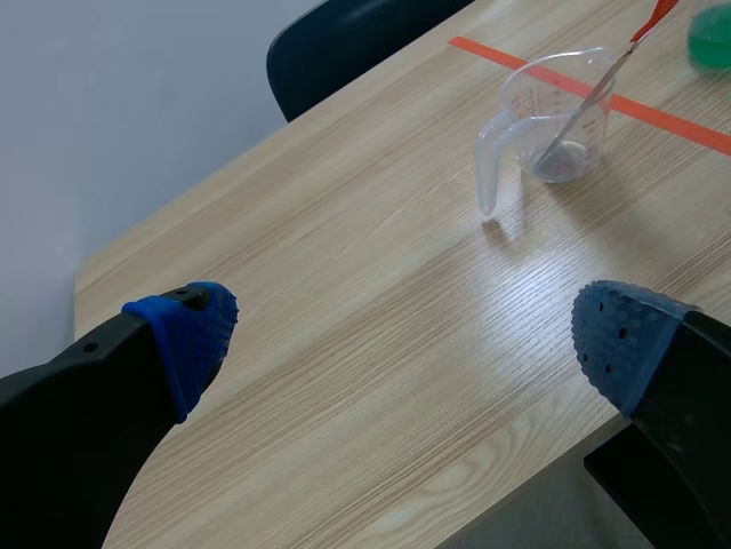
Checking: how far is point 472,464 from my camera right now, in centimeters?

roughly 30.0cm

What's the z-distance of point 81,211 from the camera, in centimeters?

roughly 67.4cm

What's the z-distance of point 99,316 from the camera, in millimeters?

roughly 567mm

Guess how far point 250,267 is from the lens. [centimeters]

roughly 51.4cm

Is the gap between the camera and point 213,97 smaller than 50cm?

no

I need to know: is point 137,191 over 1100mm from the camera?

no

